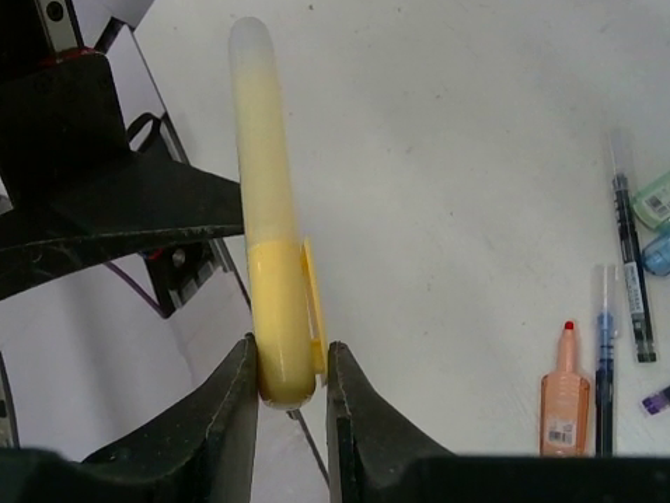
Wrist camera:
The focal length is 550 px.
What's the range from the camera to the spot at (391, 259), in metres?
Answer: It's roughly 0.432 metres from the lens.
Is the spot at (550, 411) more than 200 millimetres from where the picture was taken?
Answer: Yes
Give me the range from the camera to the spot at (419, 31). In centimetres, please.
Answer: Estimated at 45.8 centimetres.
